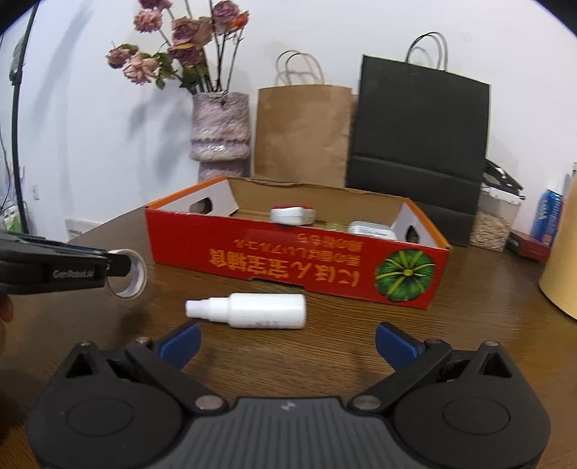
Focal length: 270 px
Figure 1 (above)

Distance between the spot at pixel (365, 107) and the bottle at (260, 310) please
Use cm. 40.0
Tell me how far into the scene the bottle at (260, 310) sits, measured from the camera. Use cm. 20.6
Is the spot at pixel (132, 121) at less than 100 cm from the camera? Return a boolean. true
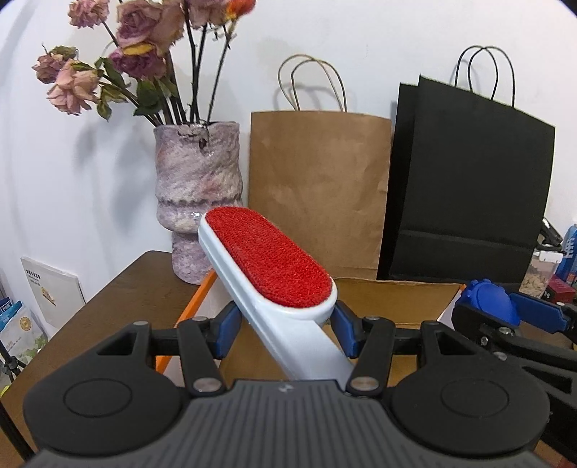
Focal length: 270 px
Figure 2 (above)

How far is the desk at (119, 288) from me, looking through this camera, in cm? 37.1
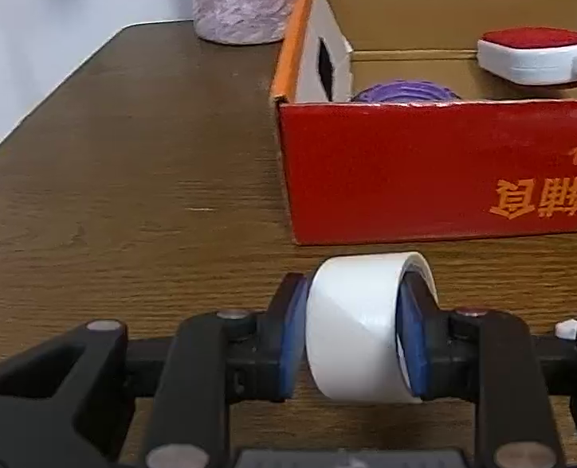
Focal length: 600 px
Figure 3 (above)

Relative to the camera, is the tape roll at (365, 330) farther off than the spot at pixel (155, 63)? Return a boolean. false
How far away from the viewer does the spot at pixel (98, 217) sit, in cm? 30.3
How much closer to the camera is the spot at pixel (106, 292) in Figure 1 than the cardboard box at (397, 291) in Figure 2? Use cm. 7.7
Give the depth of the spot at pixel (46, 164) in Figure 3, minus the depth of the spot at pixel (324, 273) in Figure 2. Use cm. 20.3
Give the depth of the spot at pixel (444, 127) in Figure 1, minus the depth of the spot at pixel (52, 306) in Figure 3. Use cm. 12.5
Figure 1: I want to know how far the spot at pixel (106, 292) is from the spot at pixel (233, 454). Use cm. 27.9
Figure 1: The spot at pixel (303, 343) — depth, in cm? 20.9
